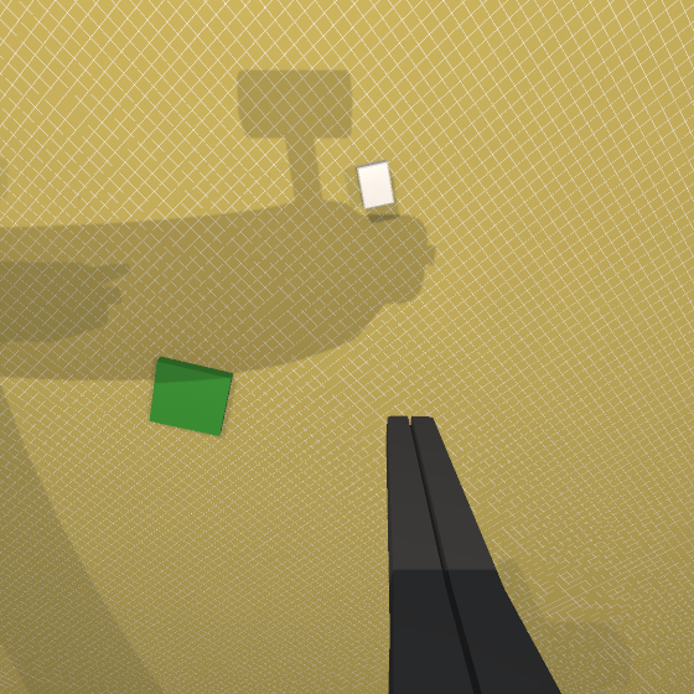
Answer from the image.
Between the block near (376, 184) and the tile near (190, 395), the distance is 244 millimeters.
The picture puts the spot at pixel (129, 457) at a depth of 476 millimeters.
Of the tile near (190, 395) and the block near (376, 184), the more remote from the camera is the tile.
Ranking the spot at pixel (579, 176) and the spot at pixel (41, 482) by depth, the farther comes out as the spot at pixel (41, 482).
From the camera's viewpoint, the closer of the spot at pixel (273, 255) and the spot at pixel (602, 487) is the spot at pixel (273, 255).
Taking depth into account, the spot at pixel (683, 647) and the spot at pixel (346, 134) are 745 millimeters apart.
